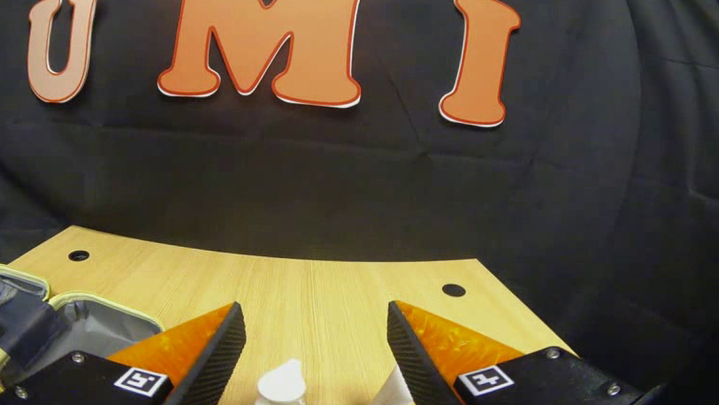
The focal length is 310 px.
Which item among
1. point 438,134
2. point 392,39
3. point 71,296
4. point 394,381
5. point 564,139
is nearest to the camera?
point 394,381

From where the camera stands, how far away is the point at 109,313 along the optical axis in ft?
0.993

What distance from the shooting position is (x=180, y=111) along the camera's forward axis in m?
0.439

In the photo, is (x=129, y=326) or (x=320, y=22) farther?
(x=320, y=22)

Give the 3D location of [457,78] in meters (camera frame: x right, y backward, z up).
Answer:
(0.184, -0.488, 0.244)

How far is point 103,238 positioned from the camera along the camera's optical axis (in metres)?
0.535

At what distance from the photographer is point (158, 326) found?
12.29 inches

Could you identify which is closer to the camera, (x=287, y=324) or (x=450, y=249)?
(x=287, y=324)

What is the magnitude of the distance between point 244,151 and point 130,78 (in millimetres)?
271

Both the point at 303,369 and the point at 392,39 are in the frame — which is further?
the point at 392,39

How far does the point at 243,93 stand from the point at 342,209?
0.305 meters

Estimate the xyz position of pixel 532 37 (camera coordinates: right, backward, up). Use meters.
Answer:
(0.375, -0.463, 0.360)

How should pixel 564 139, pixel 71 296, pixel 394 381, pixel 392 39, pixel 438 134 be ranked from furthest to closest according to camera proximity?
pixel 564 139, pixel 438 134, pixel 392 39, pixel 71 296, pixel 394 381

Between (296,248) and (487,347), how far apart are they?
56.6 cm

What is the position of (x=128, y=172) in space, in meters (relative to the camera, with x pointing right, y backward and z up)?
(-0.458, -0.479, 0.059)

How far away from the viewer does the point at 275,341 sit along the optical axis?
1.361 ft

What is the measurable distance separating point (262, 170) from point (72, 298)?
42.0 cm

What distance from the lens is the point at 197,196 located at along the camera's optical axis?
535 millimetres

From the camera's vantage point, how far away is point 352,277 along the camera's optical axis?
0.623 metres

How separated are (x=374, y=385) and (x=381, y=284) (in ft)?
0.893

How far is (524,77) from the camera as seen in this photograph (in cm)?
50.5

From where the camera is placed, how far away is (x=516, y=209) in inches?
26.34

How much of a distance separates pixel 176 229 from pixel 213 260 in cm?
11.3
